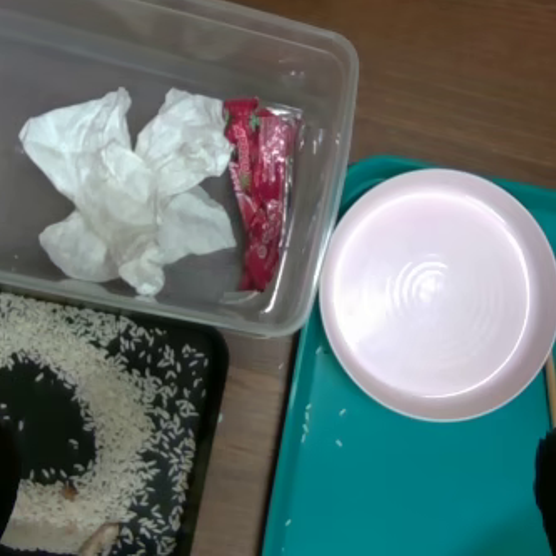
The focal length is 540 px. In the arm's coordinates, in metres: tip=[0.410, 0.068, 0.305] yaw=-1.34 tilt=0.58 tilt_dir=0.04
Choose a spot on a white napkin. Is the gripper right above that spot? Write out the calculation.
White napkin: pixel (142, 221)
Where the gripper would land: (223, 351)
Error right in the picture ≈ -0.058 m
Error up in the picture ≈ 0.087 m
Picture right, in the arm's axes = (cos(yaw), sin(yaw)) = (cos(-1.34), sin(-1.34)) = (0.229, -0.973)
Picture up, in the arm's axes = (-sin(yaw), cos(yaw)) = (0.973, 0.229)
Move = error right · picture right + error up · picture up = -0.058 · (0.229, -0.973) + 0.087 · (0.973, 0.229) = (0.071, 0.076) m
Goal = tip + move = (0.410, 0.068) + (0.071, 0.076) = (0.481, 0.144) m
Distance to move = √(0.071² + 0.076²) = 0.104 m
Lined up (within 0.02 m)? 0.104 ≥ 0.02, so no
